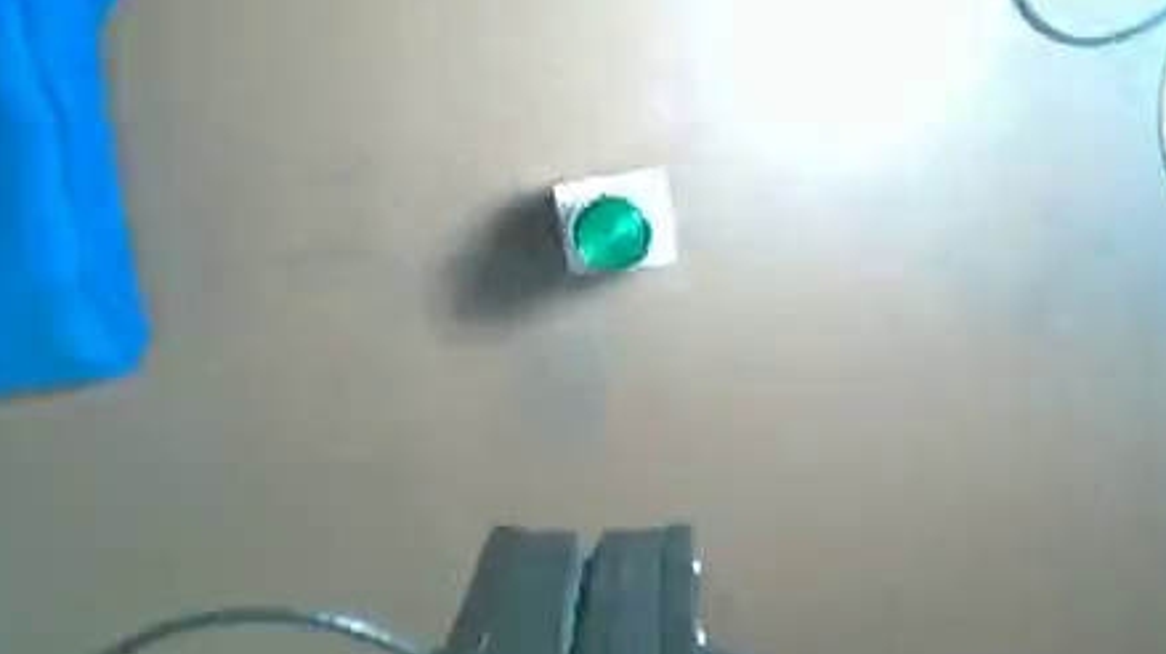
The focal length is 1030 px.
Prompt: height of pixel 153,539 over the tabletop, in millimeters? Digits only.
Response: 0

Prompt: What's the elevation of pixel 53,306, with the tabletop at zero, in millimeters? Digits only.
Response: 30

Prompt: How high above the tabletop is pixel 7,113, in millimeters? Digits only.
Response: 32

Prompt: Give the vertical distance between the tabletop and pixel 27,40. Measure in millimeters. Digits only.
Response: 30

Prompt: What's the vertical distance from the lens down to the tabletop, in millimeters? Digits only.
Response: 379

